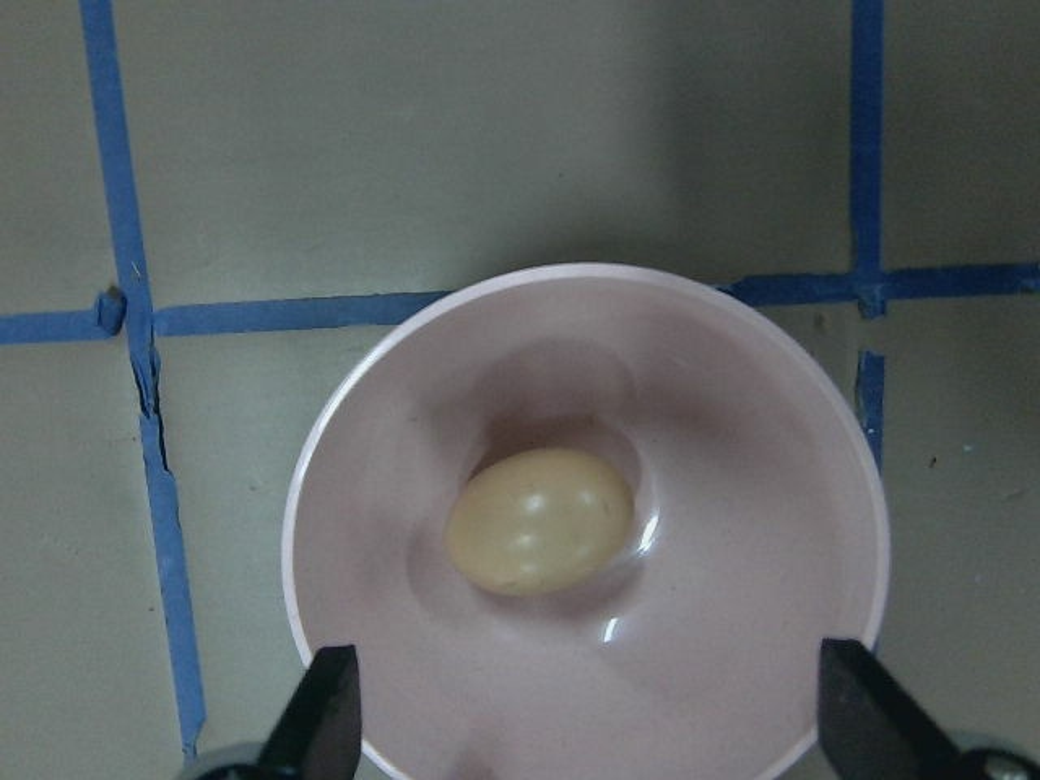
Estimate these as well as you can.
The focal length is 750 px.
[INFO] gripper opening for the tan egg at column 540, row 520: 5.5 cm
